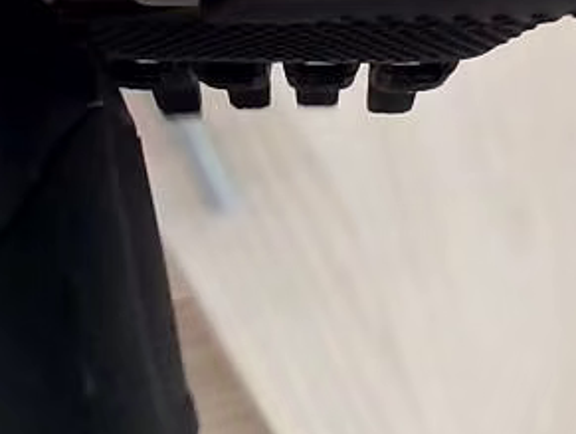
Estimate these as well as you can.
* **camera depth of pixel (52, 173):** 5.9 cm.
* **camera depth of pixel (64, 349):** 5.7 cm.
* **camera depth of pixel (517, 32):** 7.2 cm.
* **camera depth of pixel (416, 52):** 7.8 cm.
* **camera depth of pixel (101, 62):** 6.6 cm.
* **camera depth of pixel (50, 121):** 5.8 cm.
